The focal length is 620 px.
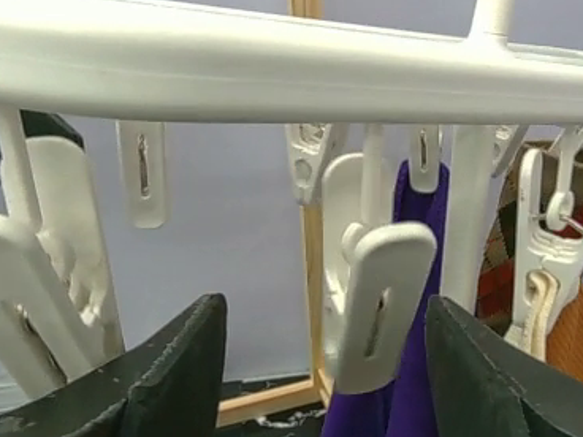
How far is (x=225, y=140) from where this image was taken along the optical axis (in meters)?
0.618

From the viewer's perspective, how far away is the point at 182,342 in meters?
0.113

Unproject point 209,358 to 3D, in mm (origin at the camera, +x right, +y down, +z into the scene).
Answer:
(-17, 29, 130)

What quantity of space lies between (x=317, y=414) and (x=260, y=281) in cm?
16.0

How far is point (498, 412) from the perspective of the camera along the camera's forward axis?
0.083 metres

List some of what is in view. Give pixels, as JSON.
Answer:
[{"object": "purple sock", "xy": [396, 431]}, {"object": "free white clip", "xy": [376, 288]}]

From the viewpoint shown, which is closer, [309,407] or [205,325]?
[205,325]

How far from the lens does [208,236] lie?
67.5 centimetres

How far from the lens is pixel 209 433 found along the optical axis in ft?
0.428

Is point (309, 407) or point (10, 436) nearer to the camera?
point (10, 436)

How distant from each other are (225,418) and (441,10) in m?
0.461

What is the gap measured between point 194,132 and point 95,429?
553 mm

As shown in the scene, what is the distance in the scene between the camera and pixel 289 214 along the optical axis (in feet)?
2.191

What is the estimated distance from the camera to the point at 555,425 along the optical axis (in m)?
0.071

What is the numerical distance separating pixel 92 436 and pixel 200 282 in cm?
64.1

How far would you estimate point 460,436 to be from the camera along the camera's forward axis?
107mm

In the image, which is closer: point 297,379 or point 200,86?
point 200,86

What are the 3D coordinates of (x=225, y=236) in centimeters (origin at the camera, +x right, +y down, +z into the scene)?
(-7.0, 2.0, 67.7)
